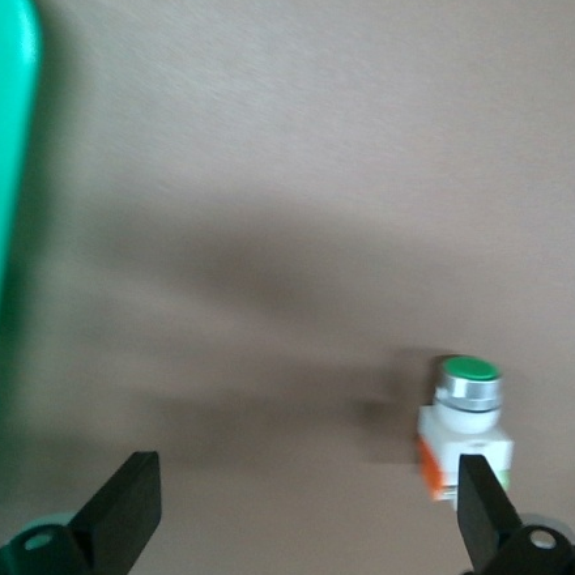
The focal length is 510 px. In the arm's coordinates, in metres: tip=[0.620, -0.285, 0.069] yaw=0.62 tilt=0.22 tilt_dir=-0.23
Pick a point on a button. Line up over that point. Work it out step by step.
Button: at (468, 422)
Spot straight below the gripper: (296, 369)
Error right in the image ≈ 0.075 m
Error up in the image ≈ -0.020 m
Image right, in the arm's axes = (cos(yaw), sin(yaw)) = (cos(0.62), sin(0.62)) = (0.814, 0.581)
Image up, in the arm's axes = (-sin(yaw), cos(yaw)) = (-0.581, 0.814)
Move = error right * image right + error up * image up = 0.075 * (0.814, 0.581) + (-0.020) * (-0.581, 0.814) = (0.073, 0.027) m
Target = tip + move = (0.620, -0.285) + (0.073, 0.027) = (0.693, -0.258) m
Length of the move = sqrt(0.073^2 + 0.027^2) = 0.078 m
Lined up before the move (within 0.02 m)? 0.078 >= 0.02, so no
